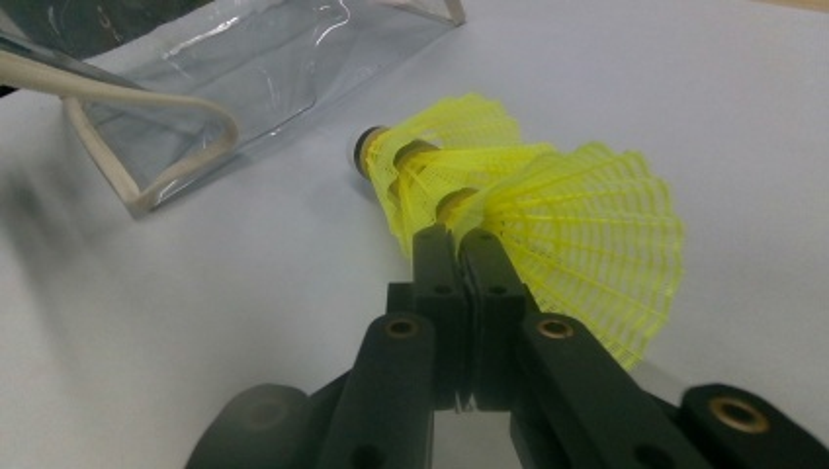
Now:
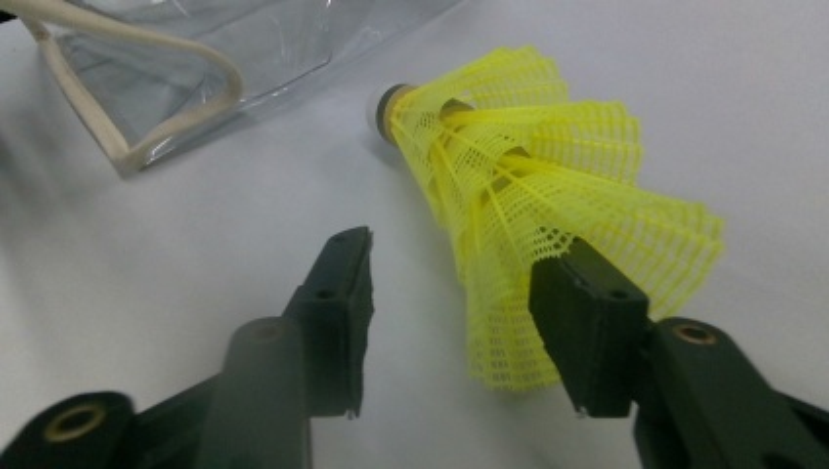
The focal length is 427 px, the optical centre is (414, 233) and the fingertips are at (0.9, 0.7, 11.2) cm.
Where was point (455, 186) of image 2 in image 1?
[412, 223]
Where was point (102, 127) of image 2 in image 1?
[117, 175]
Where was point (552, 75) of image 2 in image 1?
[501, 114]
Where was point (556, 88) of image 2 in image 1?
[507, 125]
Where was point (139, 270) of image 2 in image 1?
[149, 301]
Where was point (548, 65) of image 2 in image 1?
[495, 106]
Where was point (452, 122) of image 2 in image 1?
[416, 162]
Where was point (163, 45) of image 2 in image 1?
[165, 103]
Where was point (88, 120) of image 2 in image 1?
[105, 168]
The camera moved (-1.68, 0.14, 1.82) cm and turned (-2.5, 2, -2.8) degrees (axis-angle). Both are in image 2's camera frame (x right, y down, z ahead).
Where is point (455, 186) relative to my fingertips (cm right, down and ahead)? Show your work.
In image 1: (412, 223)
Lens distortion: small
Without the rotation = (412, 223) rotated by (2.5, -2, 2.8) degrees = (398, 204)
Parallax in x = 398 - 455 = -57 px
Pixels from centre = 398 - 414 = -16 px
Depth = (focal length * move right - pixels from centre * move ahead) / parallax = (427 * (-1.68) - (-16) * 1.82) / (-57) = (-717.36 - (-29.12)) / (-57) = -688.24 / (-57) = 12.1 cm
Right of the camera = (x - centre x) * depth / focal length = (455 - 414) * 12.1 / 427 = 1.2 cm
Down from the camera = (y - centre y) * depth / focal length = (186 - 233) * 12.1 / 427 = -1.3 cm
From the fingertips = (right, down, depth) - fingertips = (1.2, -1.3, 12.1) - (0.9, 0.7, 11.2) = (0.3, -2.0, 0.9) cm
Between the fingers? maybe
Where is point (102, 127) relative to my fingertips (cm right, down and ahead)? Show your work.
In image 1: (117, 175)
Lens distortion: small, but the point shifts too little to triangulate reliably
Depth by eye ≈ 21.5 cm
Right of the camera ≈ -15.9 cm
Down from the camera ≈ -5.4 cm
From the fingertips = (right, down, depth) - fingertips = (-15.9, -5.4, 21.5) - (0.9, 0.7, 11.2) = (-16.8, -6.1, 10.3) cm
Between the fingers? no
